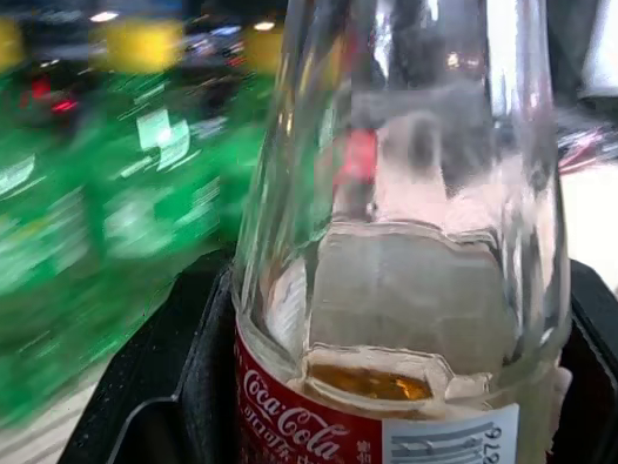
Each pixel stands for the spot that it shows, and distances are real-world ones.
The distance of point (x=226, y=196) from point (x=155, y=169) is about 1.6 inches.
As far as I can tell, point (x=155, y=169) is 8.3 inches from the camera.
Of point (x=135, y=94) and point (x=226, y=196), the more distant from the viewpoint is point (x=226, y=196).
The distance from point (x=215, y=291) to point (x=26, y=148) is 5.7 inches.
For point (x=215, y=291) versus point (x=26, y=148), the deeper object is point (x=26, y=148).
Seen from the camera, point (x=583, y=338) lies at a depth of 2.5 inches.
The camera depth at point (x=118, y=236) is 8.5 inches.
